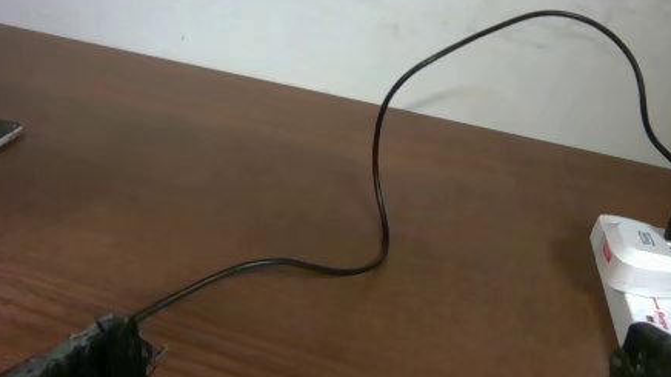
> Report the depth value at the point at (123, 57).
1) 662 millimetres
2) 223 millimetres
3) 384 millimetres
1
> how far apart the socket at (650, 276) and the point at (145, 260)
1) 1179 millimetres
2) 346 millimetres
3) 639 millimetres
2
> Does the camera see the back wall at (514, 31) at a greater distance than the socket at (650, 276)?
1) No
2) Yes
2
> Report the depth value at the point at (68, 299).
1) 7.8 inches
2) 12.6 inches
2
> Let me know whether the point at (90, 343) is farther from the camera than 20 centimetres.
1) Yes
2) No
2
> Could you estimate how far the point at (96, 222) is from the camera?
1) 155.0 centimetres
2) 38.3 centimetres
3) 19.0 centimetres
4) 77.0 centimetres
2
